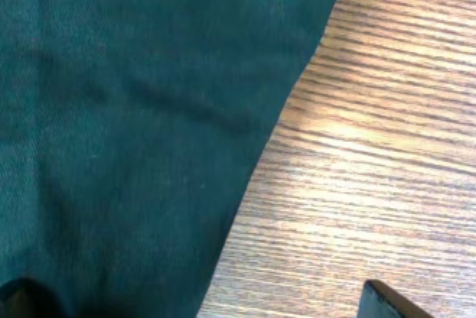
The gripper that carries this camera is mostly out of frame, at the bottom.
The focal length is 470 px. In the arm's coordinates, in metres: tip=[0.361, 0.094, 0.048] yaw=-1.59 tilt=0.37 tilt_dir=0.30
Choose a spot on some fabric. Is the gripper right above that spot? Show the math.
Fabric: at (28, 39)
Where the gripper would land: (199, 289)
Gap right in the image ≈ -0.035 m
Gap up in the image ≈ 0.053 m
Image right, in the arm's axes = (cos(yaw), sin(yaw)) = (cos(-1.59), sin(-1.59)) = (-0.019, -1.000)
Image up, in the arm's axes = (-sin(yaw), cos(yaw)) = (1.000, -0.019)
Move = gap right × image right + gap up × image up = -0.035 × (-0.019, -1.000) + 0.053 × (1.000, -0.019) = (0.054, 0.034) m
Target = tip + move = (0.361, 0.094) + (0.054, 0.034) = (0.415, 0.128) m
Distance to move = √(0.054² + 0.034²) = 0.064 m
Lined up (within 0.02 m)? 0.064 ≥ 0.02, so no
